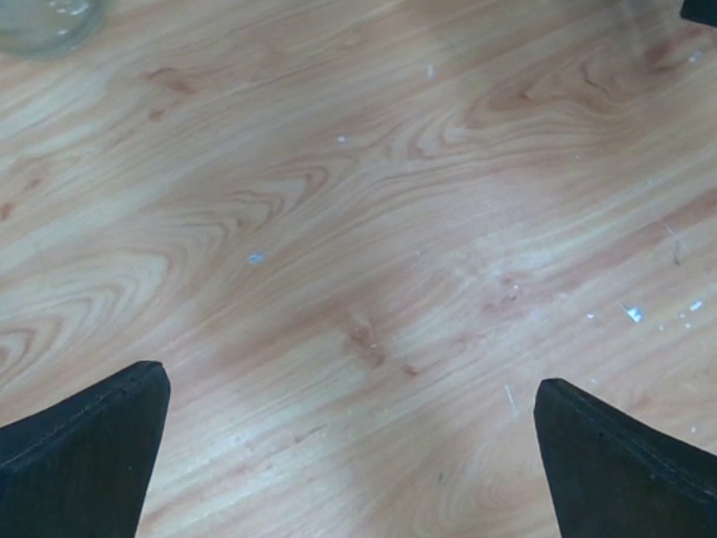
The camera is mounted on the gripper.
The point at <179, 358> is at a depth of 35.7 cm.
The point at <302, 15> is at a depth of 36.2 cm.
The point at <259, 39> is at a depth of 35.9 cm.
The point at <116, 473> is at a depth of 11.8 cm.
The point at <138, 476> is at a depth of 13.0 cm.
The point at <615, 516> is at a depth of 10.0 cm.
